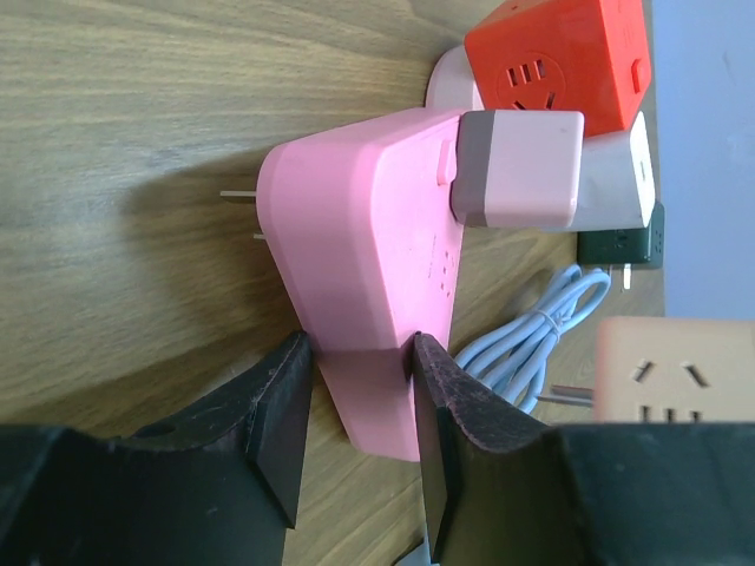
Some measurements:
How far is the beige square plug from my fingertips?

Around 3.8 in.

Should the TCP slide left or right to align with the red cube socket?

Right.

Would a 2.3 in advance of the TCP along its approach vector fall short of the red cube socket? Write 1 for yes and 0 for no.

1

